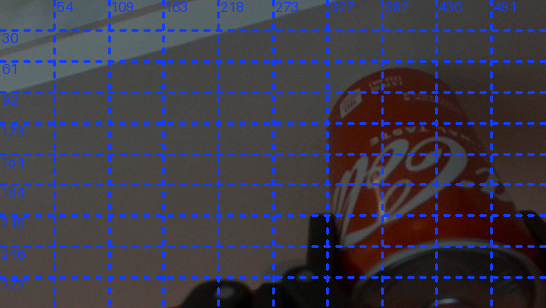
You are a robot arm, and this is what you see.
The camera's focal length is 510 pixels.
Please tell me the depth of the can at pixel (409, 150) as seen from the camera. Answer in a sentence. The distance from the camera to the can at pixel (409, 150) is 15.3 cm.
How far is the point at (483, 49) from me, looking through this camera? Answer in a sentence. From the lens, the point at (483, 49) is about 20.4 cm away.
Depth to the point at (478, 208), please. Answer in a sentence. Measured from the camera, the point at (478, 208) is 13.0 cm away.
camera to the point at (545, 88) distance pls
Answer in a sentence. Relative to the camera, the point at (545, 88) sits at a depth of 22.1 cm.
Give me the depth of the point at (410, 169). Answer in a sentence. The range from the camera to the point at (410, 169) is 14.6 cm.
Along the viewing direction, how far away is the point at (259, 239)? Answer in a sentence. The z-distance from the camera to the point at (259, 239) is 30.4 cm.
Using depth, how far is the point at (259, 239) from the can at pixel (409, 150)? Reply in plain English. Straight-line distance, the point at (259, 239) to the can at pixel (409, 150): 16.7 cm.
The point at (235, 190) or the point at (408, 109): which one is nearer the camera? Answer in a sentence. The nearer to the camera, of the point at (235, 190) and the point at (408, 109), is the point at (408, 109).
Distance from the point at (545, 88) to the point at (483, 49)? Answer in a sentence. The Euclidean distance from the point at (483, 49) to the point at (545, 88) measures 4.2 cm.
